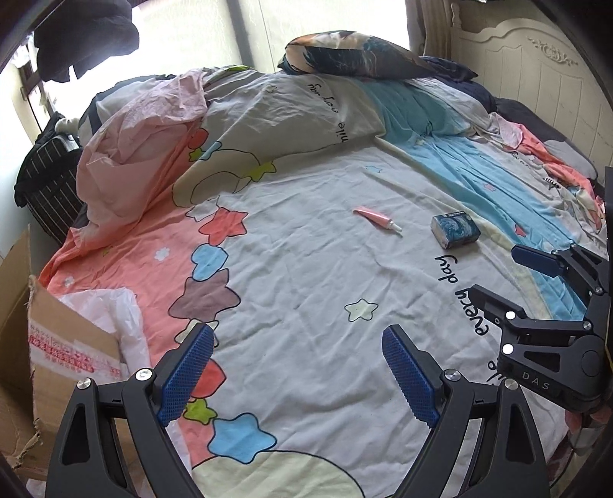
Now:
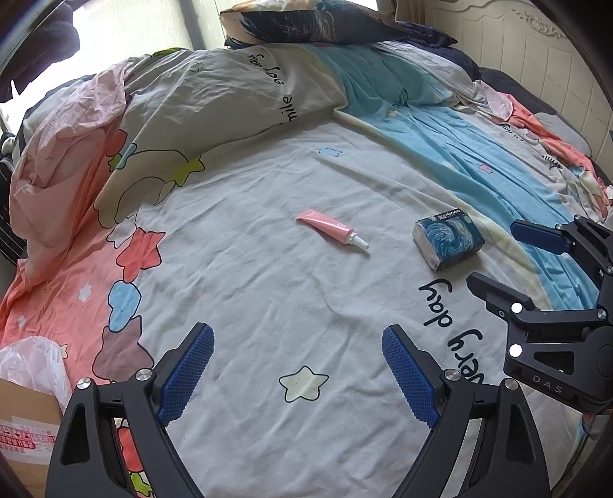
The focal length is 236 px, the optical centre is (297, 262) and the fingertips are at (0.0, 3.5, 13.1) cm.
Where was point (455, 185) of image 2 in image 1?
[463, 197]
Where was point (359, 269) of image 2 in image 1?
[396, 243]
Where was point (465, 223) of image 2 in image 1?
[467, 220]
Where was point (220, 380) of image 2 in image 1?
[300, 308]
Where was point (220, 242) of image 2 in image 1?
[298, 221]
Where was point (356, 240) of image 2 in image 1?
[394, 226]
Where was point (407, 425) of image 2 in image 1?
[431, 341]
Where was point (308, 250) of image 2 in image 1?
[362, 230]
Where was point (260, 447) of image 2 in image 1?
[330, 355]
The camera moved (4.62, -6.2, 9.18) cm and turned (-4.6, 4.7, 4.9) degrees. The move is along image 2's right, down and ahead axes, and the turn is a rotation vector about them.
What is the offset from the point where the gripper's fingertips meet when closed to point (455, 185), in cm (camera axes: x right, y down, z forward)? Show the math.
Same point in image 1: (463, 197)
Lens distortion: too large to triangulate
Depth ~ 22.5 cm
Right of the camera ~ 18.9 cm
Down from the camera ~ -9.2 cm
Offset = (right, down, depth) - fingertips = (18.9, -9.2, 22.5) - (0.0, 3.5, 13.1) = (18.9, -12.7, 9.4) cm
Between the fingers? no
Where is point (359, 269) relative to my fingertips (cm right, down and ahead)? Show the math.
Same point in image 1: (396, 243)
Lens distortion: small
Without the rotation = (396, 243) rotated by (4.6, -4.7, -4.9) degrees = (372, 217)
Parallax in y = 217 - 269 = -52 px
Pixels from centre = 217 - 262 = -45 px
Depth = (focal length * move down - pixels from centre * move ahead) / parallax = (236 * (-6.2) - (-45) * 9.18) / (-52) = (-1463.2 - (-413.1)) / (-52) = -1050.1 / (-52) = 20.2 cm
Right of the camera = (x - centre x) * depth / focal length = (359 - 297) * 20.2 / 236 = 5.3 cm
Down from the camera = (y - centre y) * depth / focal length = (269 - 262) * 20.2 / 236 = 0.6 cm
Offset = (right, down, depth) - fingertips = (5.3, 0.6, 20.2) - (0.0, 3.5, 13.1) = (5.3, -2.9, 7.1) cm
Between the fingers? no
